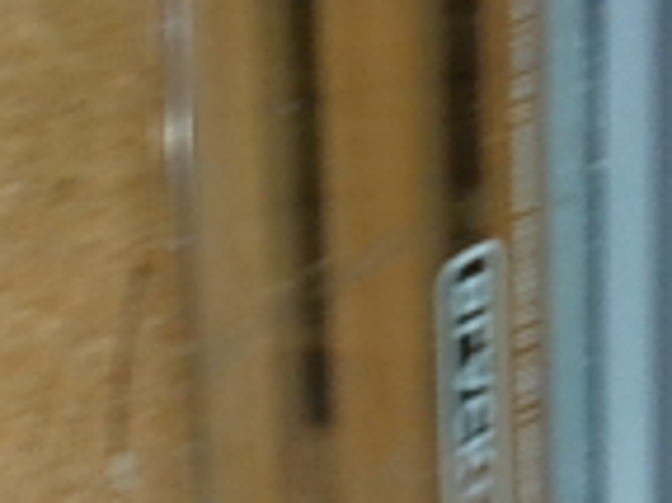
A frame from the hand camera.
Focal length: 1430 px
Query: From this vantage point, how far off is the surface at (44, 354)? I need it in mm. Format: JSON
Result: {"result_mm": 192}
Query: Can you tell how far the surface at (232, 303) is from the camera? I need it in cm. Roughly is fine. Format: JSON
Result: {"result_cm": 21}
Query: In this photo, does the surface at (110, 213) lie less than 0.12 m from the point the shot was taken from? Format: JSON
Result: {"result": false}
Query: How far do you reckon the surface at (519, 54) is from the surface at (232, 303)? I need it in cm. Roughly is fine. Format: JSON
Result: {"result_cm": 7}
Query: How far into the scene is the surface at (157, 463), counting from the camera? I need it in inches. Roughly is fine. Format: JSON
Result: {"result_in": 9}
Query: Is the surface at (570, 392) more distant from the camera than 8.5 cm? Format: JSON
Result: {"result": true}
